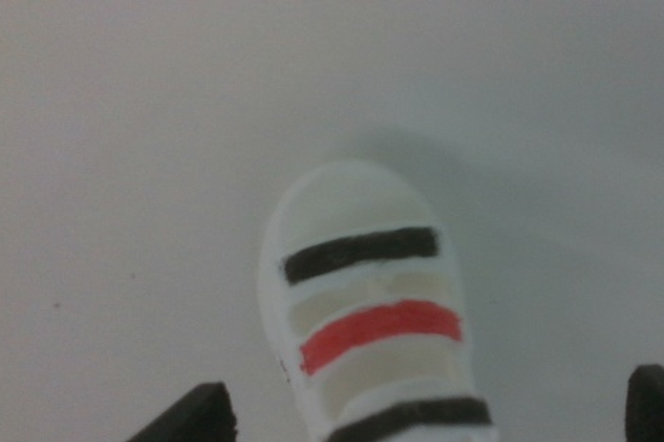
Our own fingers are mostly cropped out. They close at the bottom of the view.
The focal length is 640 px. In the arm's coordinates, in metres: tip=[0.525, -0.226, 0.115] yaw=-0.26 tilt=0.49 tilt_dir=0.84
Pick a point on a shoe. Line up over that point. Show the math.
Shoe: pixel (374, 354)
Where the gripper would land: (400, 397)
Gap right in the picture ≈ -0.005 m
Gap up in the picture ≈ 0.010 m
Picture right, in the arm's axes = (cos(yaw), sin(yaw)) = (cos(-0.26), sin(-0.26)) = (0.966, -0.257)
Picture up, in the arm's axes = (-sin(yaw), cos(yaw)) = (0.257, 0.966)
Move = gap right · picture right + gap up · picture up = -0.005 · (0.966, -0.257) + 0.010 · (0.257, 0.966) = (-0.002, 0.011) m
Target = tip + move = (0.525, -0.226) + (-0.002, 0.011) = (0.523, -0.215) m
Distance to move = √((-0.002)² + 0.011²) = 0.011 m
Lined up before moving (within 0.02 m)? 0.011 < 0.02, so yes
